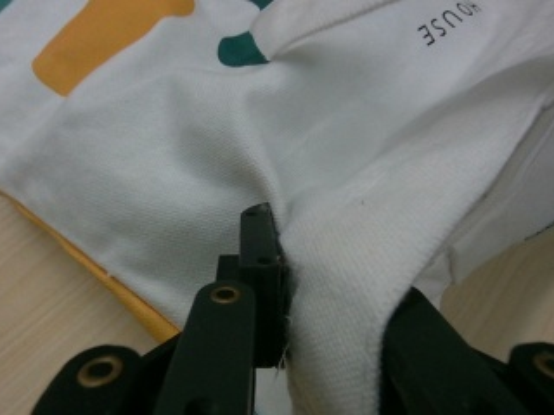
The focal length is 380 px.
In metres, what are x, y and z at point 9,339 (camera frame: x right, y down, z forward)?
(-0.125, 0.062, 0.167)

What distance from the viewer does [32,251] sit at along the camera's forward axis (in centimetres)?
19.4

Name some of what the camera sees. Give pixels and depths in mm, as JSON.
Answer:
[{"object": "tote bag", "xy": [175, 208], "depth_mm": 142}]

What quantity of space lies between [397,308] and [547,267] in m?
0.15

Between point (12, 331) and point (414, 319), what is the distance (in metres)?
0.18

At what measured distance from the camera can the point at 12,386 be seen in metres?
0.15

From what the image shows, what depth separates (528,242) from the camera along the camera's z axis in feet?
0.61

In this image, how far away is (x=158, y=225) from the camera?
5.68 inches

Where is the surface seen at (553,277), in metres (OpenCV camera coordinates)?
(0.125, 0.032, 0.176)

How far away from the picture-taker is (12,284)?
183 millimetres

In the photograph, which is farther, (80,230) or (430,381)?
(80,230)

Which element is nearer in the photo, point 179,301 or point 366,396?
point 366,396

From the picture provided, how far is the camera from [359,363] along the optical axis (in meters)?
0.07

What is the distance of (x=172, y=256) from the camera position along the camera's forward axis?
148 mm

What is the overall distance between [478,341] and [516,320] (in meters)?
0.02

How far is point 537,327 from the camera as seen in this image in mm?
163

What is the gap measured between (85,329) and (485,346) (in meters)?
0.17

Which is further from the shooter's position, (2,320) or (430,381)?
(2,320)
